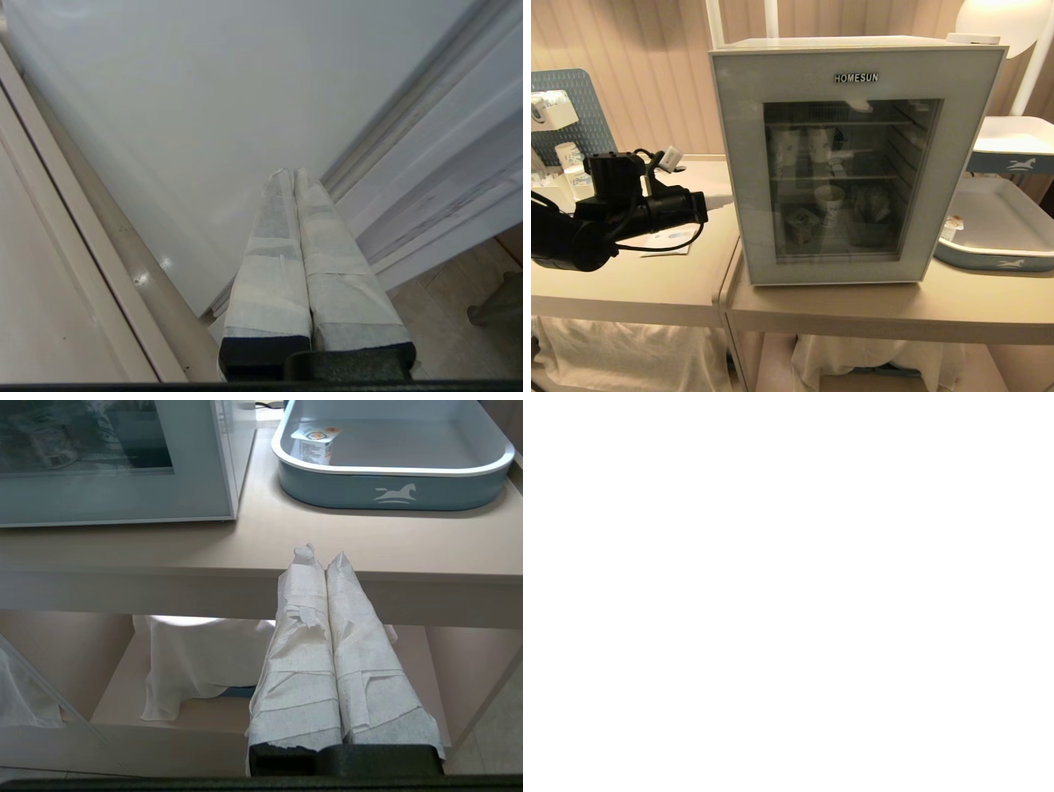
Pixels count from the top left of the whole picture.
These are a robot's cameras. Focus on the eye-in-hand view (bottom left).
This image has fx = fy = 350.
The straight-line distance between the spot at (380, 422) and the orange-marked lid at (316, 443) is 27 centimetres.
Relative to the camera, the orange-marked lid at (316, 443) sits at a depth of 50 centimetres.
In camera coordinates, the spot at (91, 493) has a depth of 46 centimetres.
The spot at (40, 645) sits 70 centimetres from the camera.
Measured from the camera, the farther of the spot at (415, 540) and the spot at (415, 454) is the spot at (415, 454).
